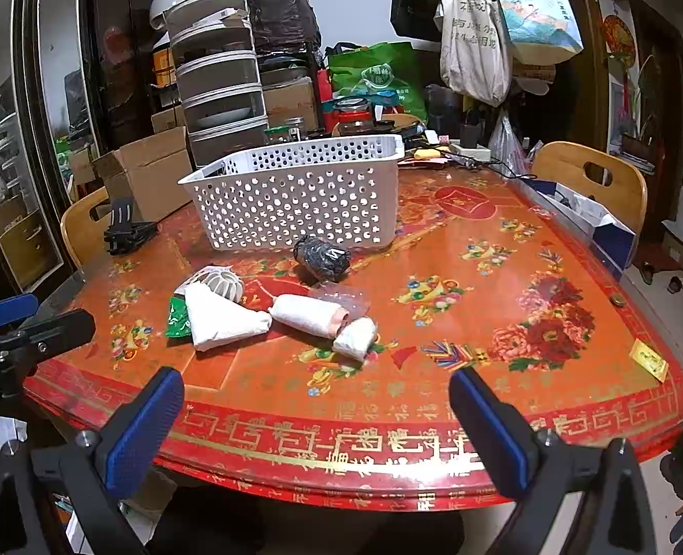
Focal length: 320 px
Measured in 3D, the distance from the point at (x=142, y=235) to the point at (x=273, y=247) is 33 cm.
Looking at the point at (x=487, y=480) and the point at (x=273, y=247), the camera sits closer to the point at (x=487, y=480).
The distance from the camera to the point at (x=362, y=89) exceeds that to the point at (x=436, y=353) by 85 cm.
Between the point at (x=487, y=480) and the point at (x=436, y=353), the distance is 12 cm.
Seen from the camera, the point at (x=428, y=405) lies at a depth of 21 cm.
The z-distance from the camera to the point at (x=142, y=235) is 54 cm.
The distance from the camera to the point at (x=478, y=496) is 15 cm.
